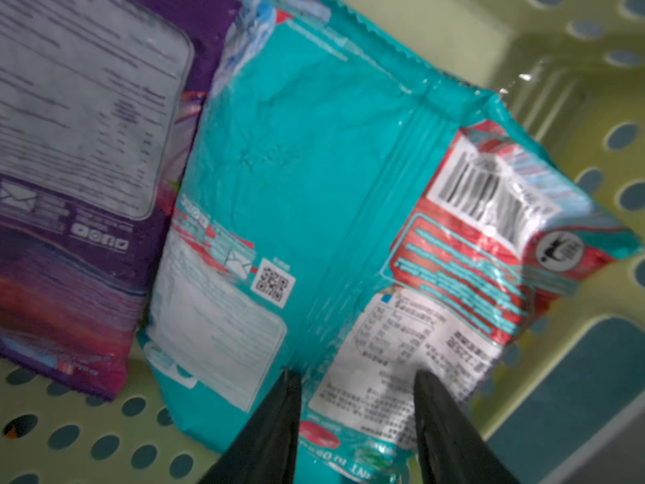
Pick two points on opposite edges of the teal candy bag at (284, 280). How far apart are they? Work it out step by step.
Real size ≈ 15.6 cm
Endpoints: (164, 399), (479, 89)
Apparent size = √((479 − 164)² + (399 − 89)²) = 442 px
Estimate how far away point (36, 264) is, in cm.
9.1
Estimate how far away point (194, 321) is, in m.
0.10
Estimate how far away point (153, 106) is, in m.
0.08
